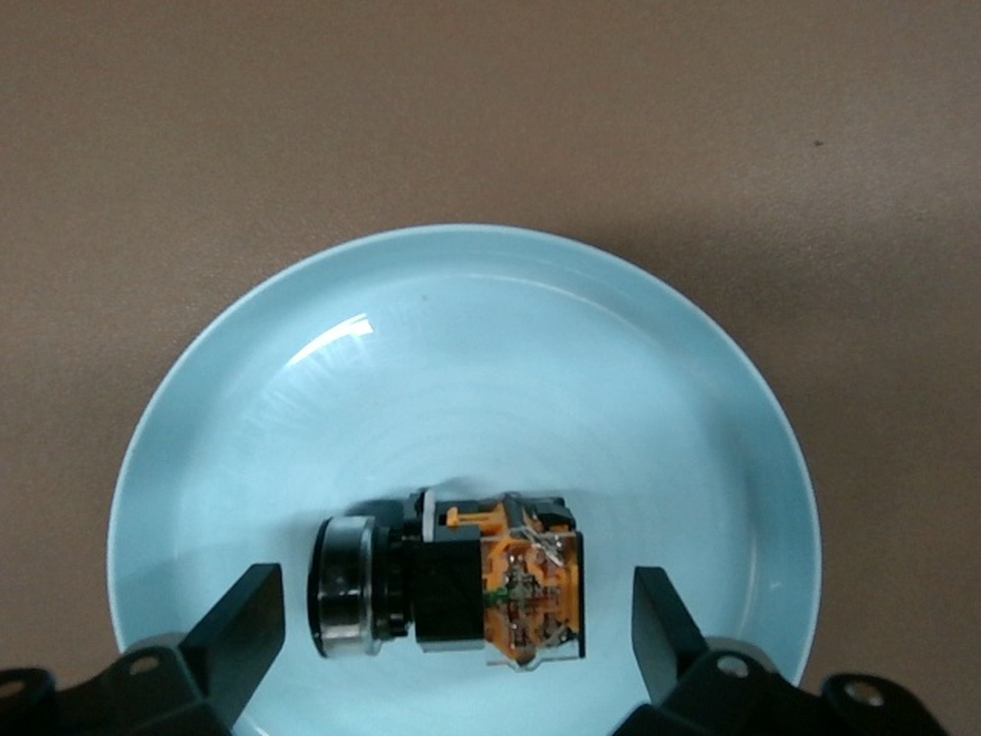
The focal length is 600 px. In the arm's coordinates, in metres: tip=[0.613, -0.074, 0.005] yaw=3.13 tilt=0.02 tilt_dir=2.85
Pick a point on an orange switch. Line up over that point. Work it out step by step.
Orange switch: pixel (460, 589)
Spot straight below the gripper: (458, 599)
Error right in the picture ≈ 0.002 m
Error up in the picture ≈ 0.013 m
Picture right, in the arm's axes = (cos(yaw), sin(yaw)) = (cos(3.13), sin(3.13)) = (-1.000, 0.012)
Picture up, in the arm's axes = (-sin(yaw), cos(yaw)) = (-0.012, -1.000)
Move = error right × picture right + error up × picture up = 0.002 × (-1.000, 0.012) + 0.013 × (-0.012, -1.000) = (-0.002, -0.013) m
Goal = tip + move = (0.613, -0.074) + (-0.002, -0.013) = (0.611, -0.087) m
Distance to move = √((-0.002)² + (-0.013)²) = 0.013 m
Already lined up (within 0.02 m)? 0.013 < 0.02, so yes
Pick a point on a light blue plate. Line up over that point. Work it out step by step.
Light blue plate: pixel (460, 262)
Spot straight below the gripper: (458, 599)
Error right in the picture ≈ 0.003 m
Error up in the picture ≈ 0.092 m
Picture right, in the arm's axes = (cos(yaw), sin(yaw)) = (cos(3.13), sin(3.13)) = (-1.000, 0.012)
Picture up, in the arm's axes = (-sin(yaw), cos(yaw)) = (-0.012, -1.000)
Move = error right × picture right + error up × picture up = 0.003 × (-1.000, 0.012) + 0.092 × (-0.012, -1.000) = (-0.004, -0.092) m
Goal = tip + move = (0.613, -0.074) + (-0.004, -0.092) = (0.609, -0.166) m
Distance to move = √((-0.004)² + (-0.092)²) = 0.092 m
Already lined up (within 0.02 m)? 0.092 ≥ 0.02, so no
